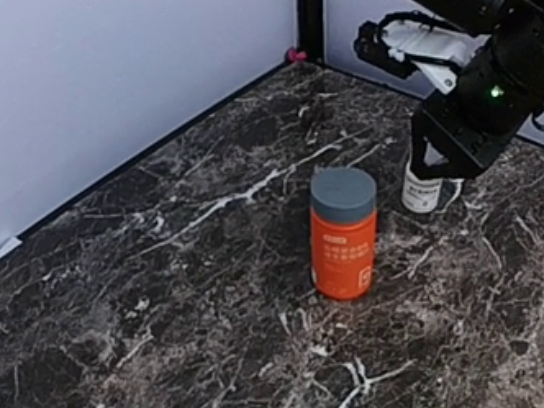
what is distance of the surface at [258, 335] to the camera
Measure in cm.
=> 46.3 cm, roughly.
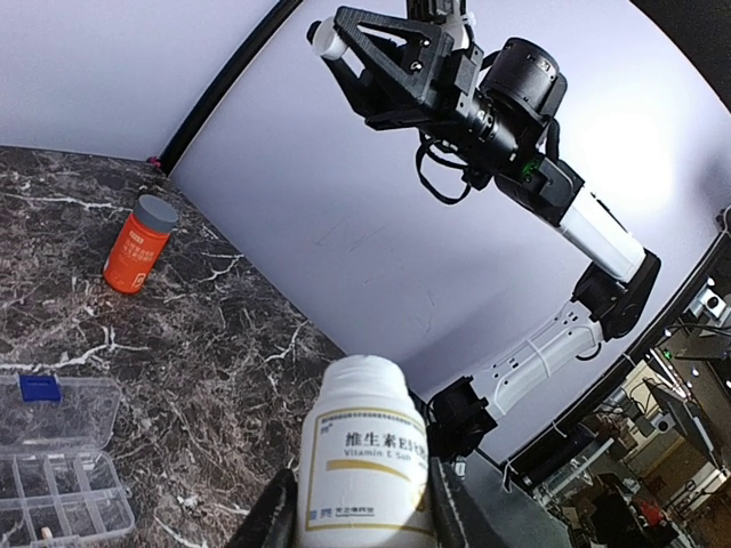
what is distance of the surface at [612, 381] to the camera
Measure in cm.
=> 64.8 cm, roughly.
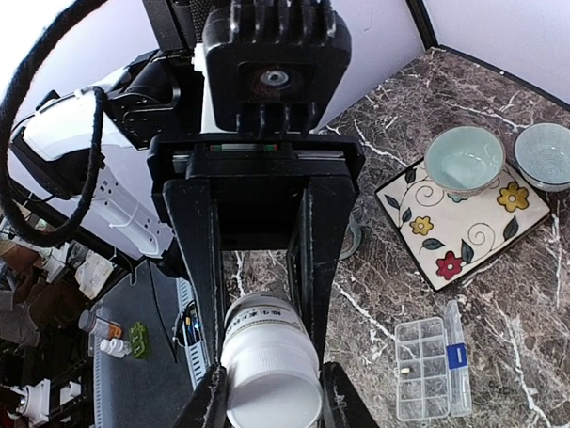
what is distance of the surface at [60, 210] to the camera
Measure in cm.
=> 68.0 cm, roughly.
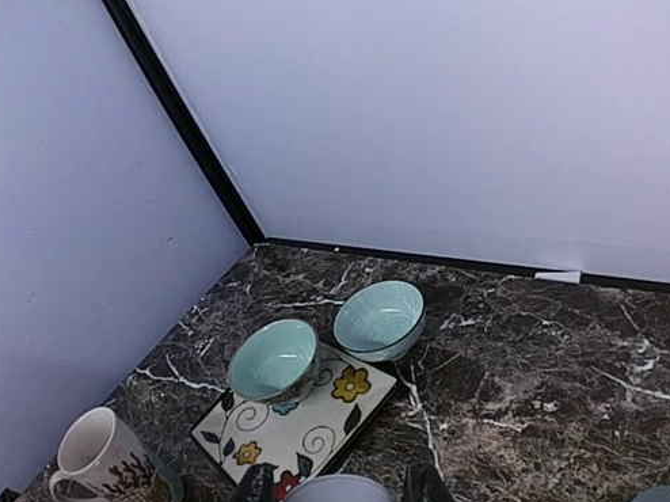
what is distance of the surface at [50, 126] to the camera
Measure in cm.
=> 67.1 cm, roughly.
